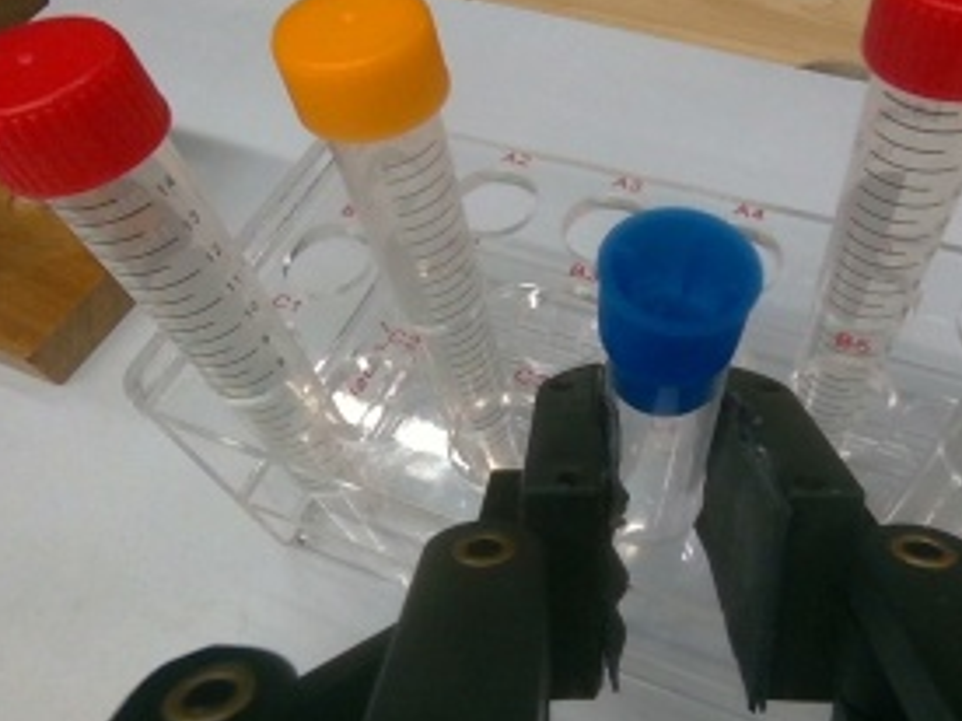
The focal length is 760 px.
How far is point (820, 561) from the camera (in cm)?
7.4
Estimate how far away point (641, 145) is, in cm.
25.9
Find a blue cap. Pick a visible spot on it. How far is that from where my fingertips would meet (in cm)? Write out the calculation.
Where the fingertips would meet: pixel (643, 435), depth ~ 11.2 cm
Blue cap: pixel (680, 260), depth ~ 6.5 cm
Ahead = object depth - fingertip depth = 6.5 - 11.2 = -4.7 cm
Right of the fingertips ~ 0.0 cm
Down from the fingertips ~ -1.8 cm
Straight-line distance = sqrt(ahead**2 + right**2 + down**2) = sqrt((-4.7)**2 + 0.0**2 + (-1.8)**2) = 5.0 cm
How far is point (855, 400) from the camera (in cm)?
12.0
